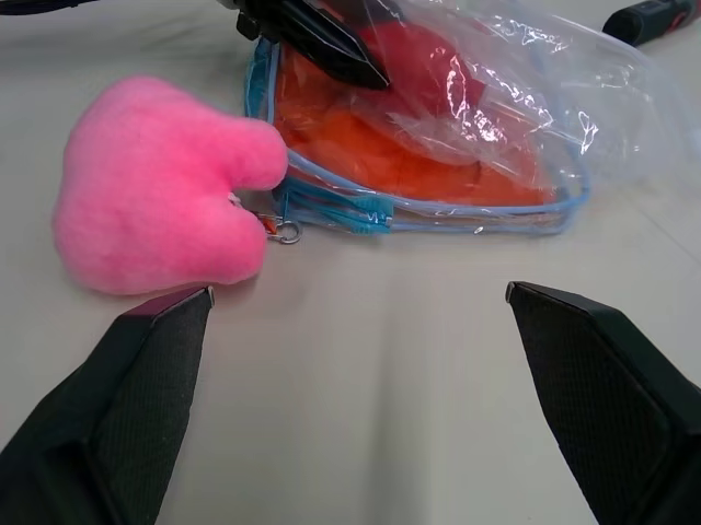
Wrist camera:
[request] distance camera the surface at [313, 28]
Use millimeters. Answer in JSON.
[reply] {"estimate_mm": 207}
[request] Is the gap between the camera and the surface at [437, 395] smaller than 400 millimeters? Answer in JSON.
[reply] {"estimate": true}
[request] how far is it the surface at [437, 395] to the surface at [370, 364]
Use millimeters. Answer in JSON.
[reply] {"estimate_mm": 29}
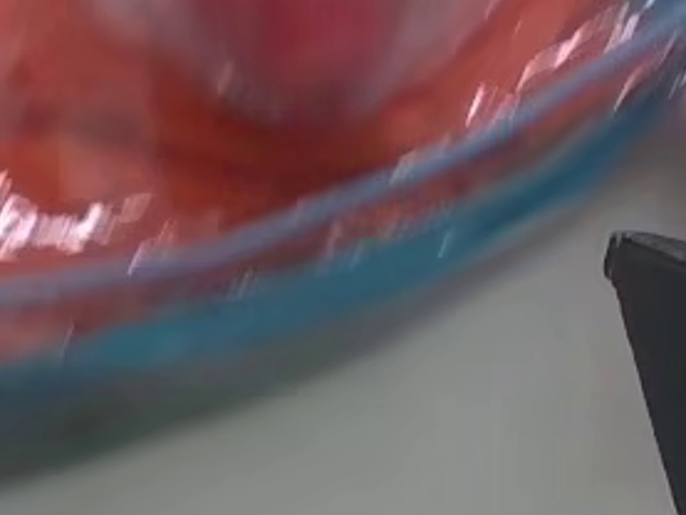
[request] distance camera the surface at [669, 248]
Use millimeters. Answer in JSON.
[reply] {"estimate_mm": 101}
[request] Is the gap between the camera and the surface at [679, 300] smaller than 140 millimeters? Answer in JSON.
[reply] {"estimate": true}
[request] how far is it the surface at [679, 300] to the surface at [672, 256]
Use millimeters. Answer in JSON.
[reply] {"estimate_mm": 5}
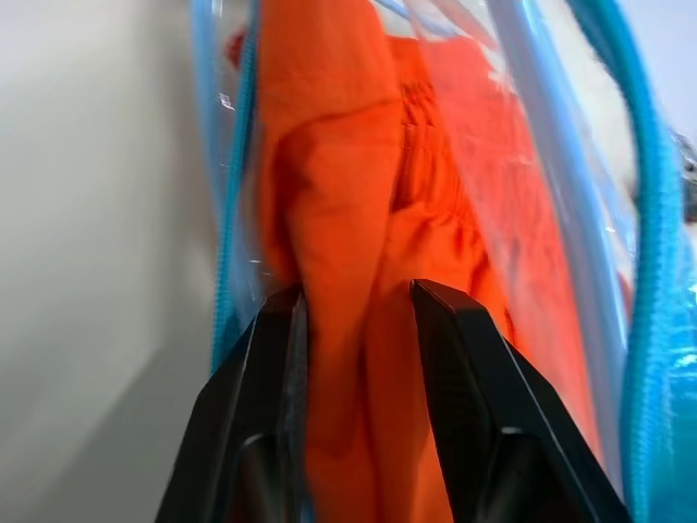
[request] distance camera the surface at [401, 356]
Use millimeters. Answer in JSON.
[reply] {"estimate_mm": 92}
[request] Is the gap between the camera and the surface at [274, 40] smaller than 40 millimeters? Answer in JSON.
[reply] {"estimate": false}
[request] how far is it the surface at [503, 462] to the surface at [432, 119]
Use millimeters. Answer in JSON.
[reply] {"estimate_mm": 94}
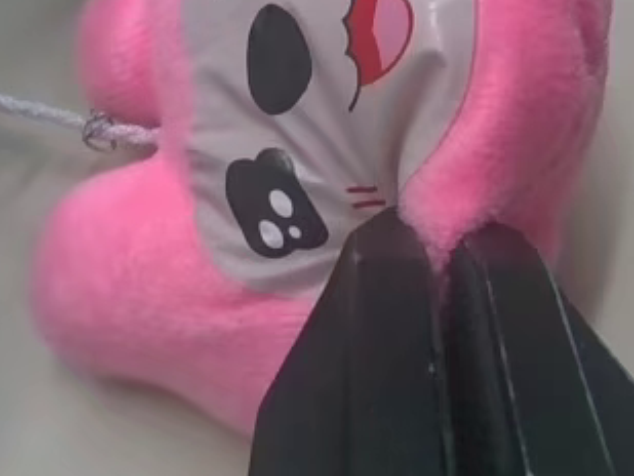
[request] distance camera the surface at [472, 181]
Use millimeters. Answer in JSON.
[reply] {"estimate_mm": 86}
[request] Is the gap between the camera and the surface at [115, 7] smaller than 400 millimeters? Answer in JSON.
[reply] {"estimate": true}
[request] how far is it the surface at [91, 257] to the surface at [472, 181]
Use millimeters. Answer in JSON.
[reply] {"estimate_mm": 73}
